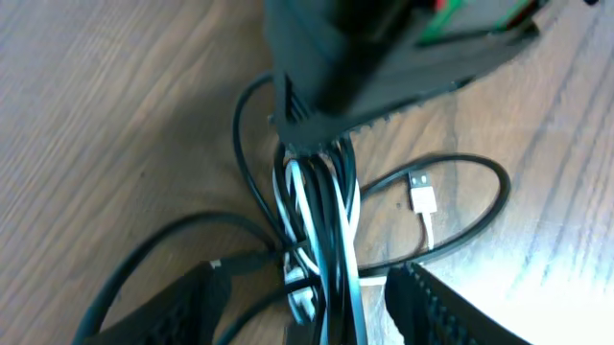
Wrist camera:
> Work out how far the white plug seen at (421, 200) is from the camera's viewpoint.
About 19.8 centimetres
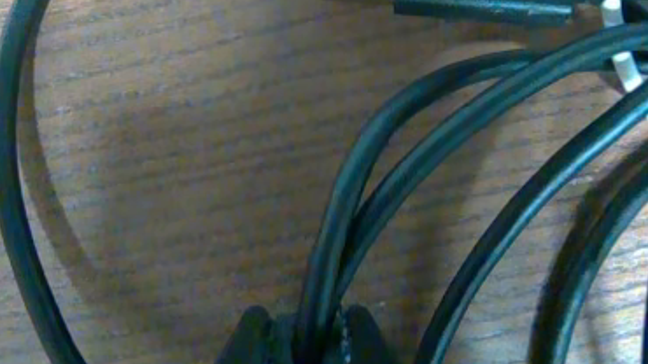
> Work out how far point (426, 88) is from the camera's viewpoint.
About 10.0 centimetres
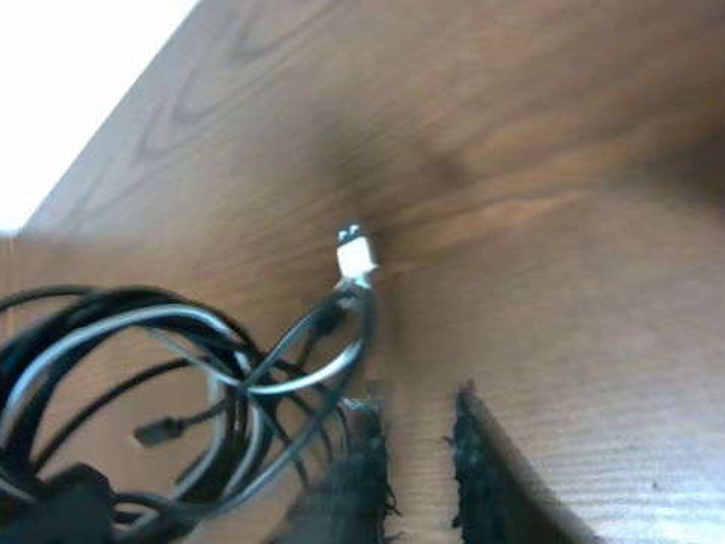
> Work out how far point (692, 139) is from the camera's viewpoint.
About 18.9 centimetres
